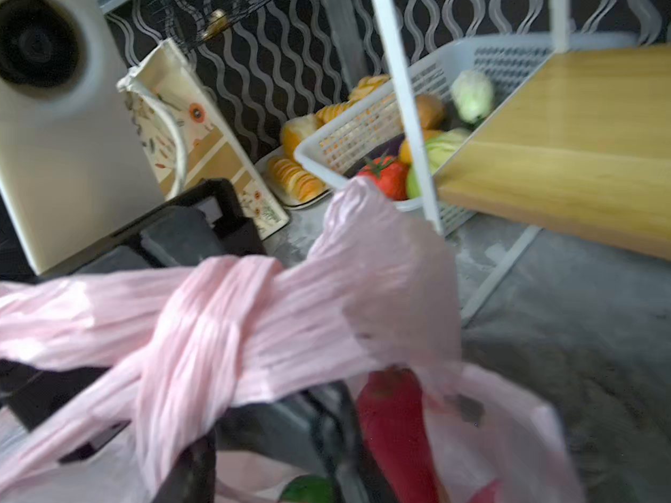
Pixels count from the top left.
[request] How far does point (628, 287) lie from the point of view of this shot, in millimeters? A rough figure will do.
[reply] approx. 371 millimetres
[request] What depth would a depth sensor at the camera report for point (88, 296), in millimeters? A rough figure will do.
[reply] approx. 73 millimetres
[request] Work out which of point (421, 92) and point (661, 442) is closer to the camera.
[reply] point (661, 442)
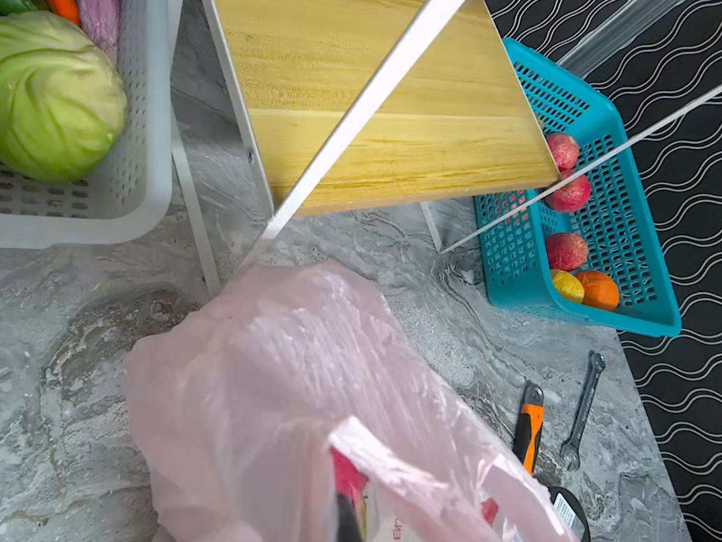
[request] How far does point (352, 16) lie from the point of view of this shot, in millimeters? A rough figure will do.
[reply] approx. 307 millimetres
[request] What depth would a depth sensor at the camera report for point (167, 318), in millimeters? A rough figure will do.
[reply] approx. 323 millimetres
[request] Work out which of point (424, 272) and point (604, 192) is closer to the camera.
[reply] point (424, 272)
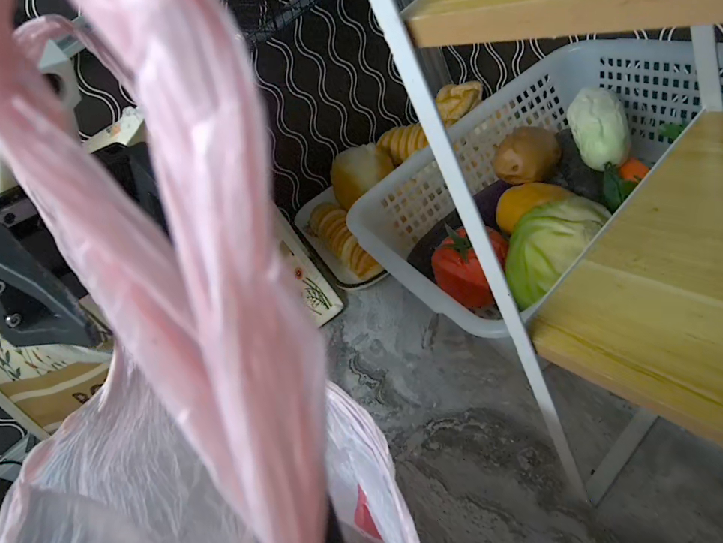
[request] How far does point (376, 207) lie from the point of view of this shot, in millimeters? A rough figure will do.
[reply] approx. 570 millimetres
[request] What depth would a depth sensor at the camera report for point (434, 330), in millimeters? A rough figure will do.
[reply] approx. 541 millimetres
[request] Work out which of point (586, 501) and point (635, 316) is closer to the camera.
[reply] point (635, 316)
